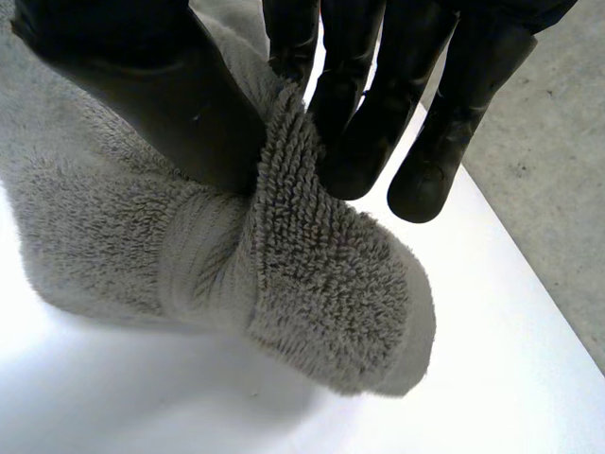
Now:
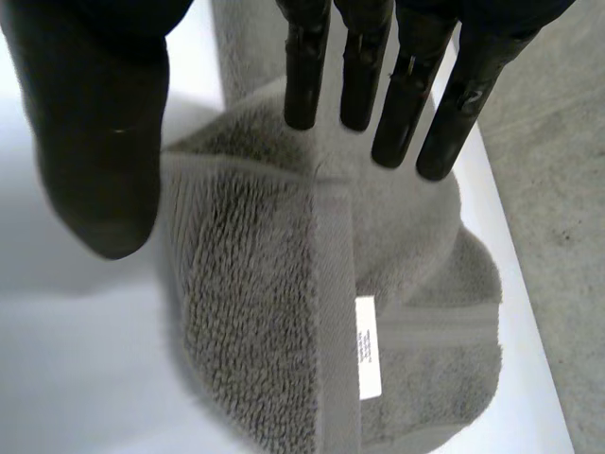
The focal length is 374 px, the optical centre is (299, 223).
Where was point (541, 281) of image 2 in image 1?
[514, 215]
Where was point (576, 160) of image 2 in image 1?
[506, 95]
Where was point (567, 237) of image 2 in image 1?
[523, 168]
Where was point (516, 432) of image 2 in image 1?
[507, 363]
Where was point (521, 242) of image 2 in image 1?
[486, 185]
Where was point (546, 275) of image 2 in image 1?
[518, 208]
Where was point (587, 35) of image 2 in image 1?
out of view
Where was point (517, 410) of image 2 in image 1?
[506, 342]
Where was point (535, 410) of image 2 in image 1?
[533, 337]
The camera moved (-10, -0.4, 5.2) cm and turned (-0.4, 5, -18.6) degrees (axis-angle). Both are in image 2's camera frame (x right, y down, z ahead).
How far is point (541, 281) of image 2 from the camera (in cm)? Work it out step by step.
Match in image 1: (514, 215)
Lens distortion: small
Corrected for the turn = (514, 215) rotated by (0.4, -5, 18.6) degrees = (465, 274)
Disparity in x = 465 - 541 = -76 px
Pixels from centre = 465 - 299 = 166 px
Depth = (focal length * move right - pixels from centre * move ahead) / disparity = (374 * (-10) - 166 * 5.2) / (-76) = (-3740 - 863.2) / (-76) = -4603.2 / (-76) = 60.6 cm
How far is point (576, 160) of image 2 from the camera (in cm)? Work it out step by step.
Match in image 1: (506, 95)
Lens distortion: small
Corrected for the turn = (506, 95) rotated by (0.4, -5, 18.6) degrees = (494, 163)
Disparity in x = 494 - 576 = -82 px
Pixels from centre = 494 - 299 = 195 px
Depth = (focal length * move right - pixels from centre * move ahead) / disparity = (374 * (-10) - 195 * 5.2) / (-82) = (-3740 - 1014) / (-82) = -4754 / (-82) = 58.0 cm
